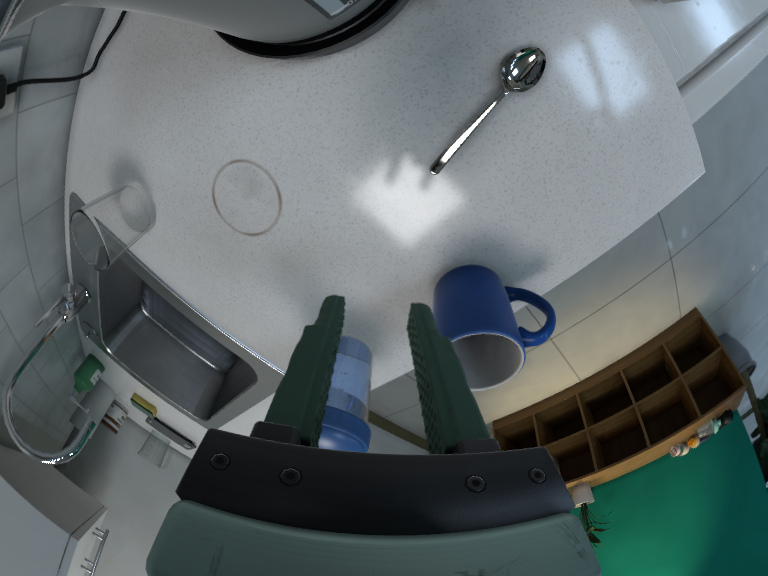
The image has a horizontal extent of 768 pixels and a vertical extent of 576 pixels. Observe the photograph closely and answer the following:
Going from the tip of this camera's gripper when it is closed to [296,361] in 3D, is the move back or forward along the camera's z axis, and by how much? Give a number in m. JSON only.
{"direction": "back", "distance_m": 0.067}

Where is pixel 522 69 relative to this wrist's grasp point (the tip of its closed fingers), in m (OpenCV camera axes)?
(0.110, -0.181, 0.002)

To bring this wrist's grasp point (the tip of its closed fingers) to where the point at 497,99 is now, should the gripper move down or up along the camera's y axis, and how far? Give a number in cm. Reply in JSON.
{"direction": "up", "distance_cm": 15.3}

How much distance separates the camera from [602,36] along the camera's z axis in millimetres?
134

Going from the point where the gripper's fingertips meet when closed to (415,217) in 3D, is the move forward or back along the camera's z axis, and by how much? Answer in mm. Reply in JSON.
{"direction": "forward", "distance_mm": 96}

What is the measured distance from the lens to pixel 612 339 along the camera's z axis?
1487mm

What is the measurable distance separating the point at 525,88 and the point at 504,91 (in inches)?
0.77

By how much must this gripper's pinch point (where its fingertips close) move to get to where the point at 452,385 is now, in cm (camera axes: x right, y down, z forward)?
(2.8, 2.0, -7.0)

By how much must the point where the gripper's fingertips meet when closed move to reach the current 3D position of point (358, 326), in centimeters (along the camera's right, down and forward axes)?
(-2.6, 3.2, 18.8)

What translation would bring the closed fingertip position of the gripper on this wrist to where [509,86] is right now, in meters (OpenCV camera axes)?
(0.099, -0.166, 0.009)

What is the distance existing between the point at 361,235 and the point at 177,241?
0.790 ft

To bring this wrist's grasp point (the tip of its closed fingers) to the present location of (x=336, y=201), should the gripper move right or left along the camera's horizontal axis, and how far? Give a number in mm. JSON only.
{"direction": "left", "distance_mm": 39}

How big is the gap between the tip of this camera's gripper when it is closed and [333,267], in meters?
0.153

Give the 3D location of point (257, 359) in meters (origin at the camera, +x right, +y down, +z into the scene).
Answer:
(-0.195, 0.110, 0.425)

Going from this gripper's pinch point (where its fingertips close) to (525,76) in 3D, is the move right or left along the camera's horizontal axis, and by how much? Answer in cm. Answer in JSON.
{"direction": "right", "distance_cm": 11.3}

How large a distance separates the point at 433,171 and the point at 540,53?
135mm

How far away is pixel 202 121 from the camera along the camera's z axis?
22.2 cm

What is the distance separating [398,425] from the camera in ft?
7.603

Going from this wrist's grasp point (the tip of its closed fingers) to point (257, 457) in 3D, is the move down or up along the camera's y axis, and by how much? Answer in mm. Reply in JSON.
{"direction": "down", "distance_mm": 21}

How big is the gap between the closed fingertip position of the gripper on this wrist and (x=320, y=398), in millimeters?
84
